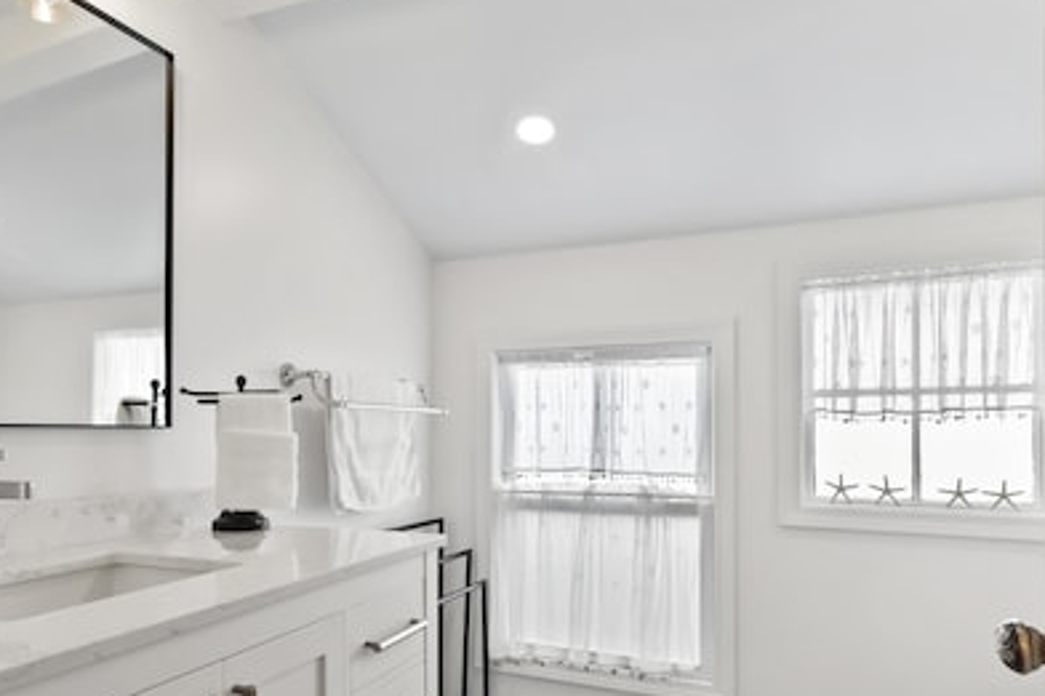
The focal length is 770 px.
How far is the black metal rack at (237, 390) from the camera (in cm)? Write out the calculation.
Edge pixels: (183, 397), (300, 393)
Actual span ~ 28.6 cm
Span in pixels = sqrt((300 - 183)**2 + (397 - 393)**2) = 117 px
Distance from the camera = focal length * actual span / span in pixels = 770 * 28.6 / 117 = 188.2 cm
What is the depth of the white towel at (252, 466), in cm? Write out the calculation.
Edge pixels: (262, 430), (262, 512)
Actual span ~ 18.7 cm
Span in pixels = 512 - 430 = 82 px
Distance from the camera = focal length * actual span / span in pixels = 770 * 18.7 / 82 = 175.6 cm
